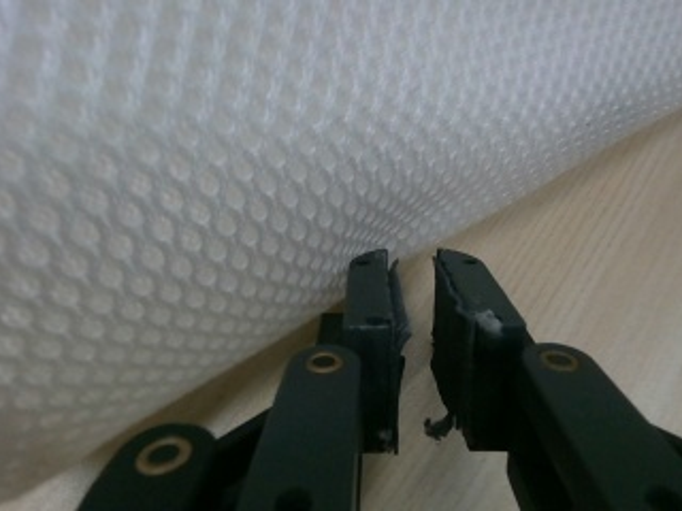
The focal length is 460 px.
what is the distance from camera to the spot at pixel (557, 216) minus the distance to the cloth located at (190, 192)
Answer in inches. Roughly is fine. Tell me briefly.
It's 2 in farther away.

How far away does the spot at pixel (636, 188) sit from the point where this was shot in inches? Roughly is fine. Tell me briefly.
It's roughly 5 in from the lens.

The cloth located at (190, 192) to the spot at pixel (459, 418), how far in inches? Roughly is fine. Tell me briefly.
Approximately 2 in.

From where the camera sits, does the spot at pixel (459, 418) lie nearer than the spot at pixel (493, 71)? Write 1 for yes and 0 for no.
1

